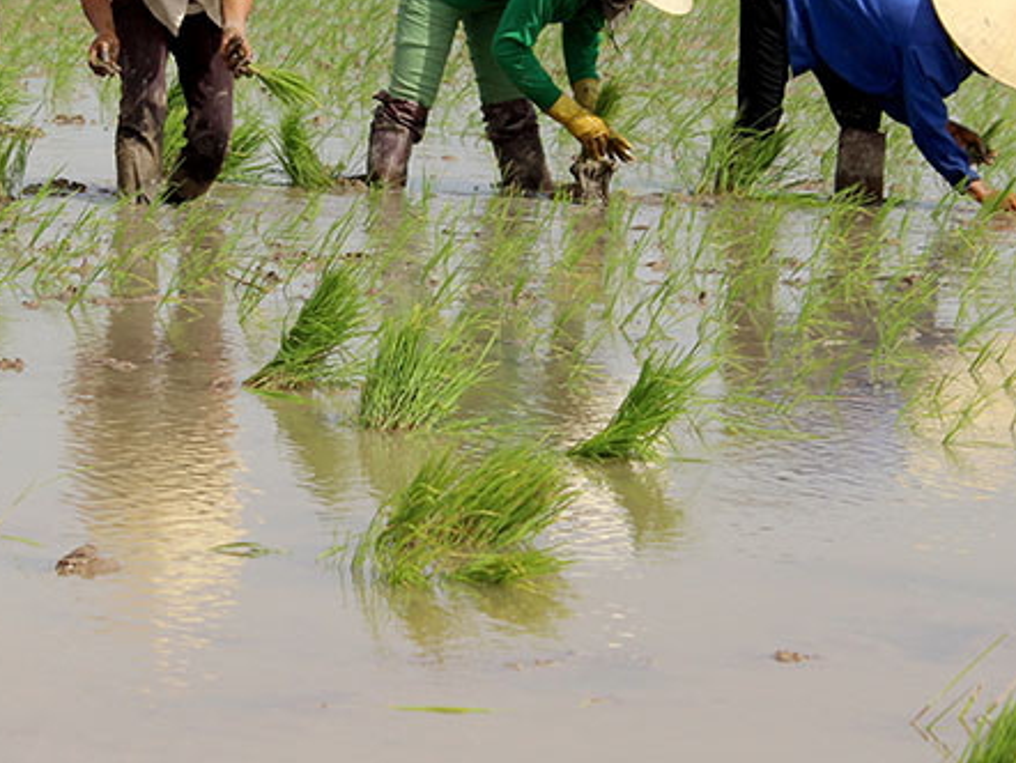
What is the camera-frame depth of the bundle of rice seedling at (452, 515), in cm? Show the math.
Edges: (373, 517), (565, 514)
Actual size across the line of sight: about 29.3 cm
Size in pixels = sqrt((565 - 373)^2 + (517 - 514)^2) = 192 px
Focal length: about 4380 px
Depth = focal length * actual size / size in pixels = 4380 * 29.3 / 192 = 668.4 cm
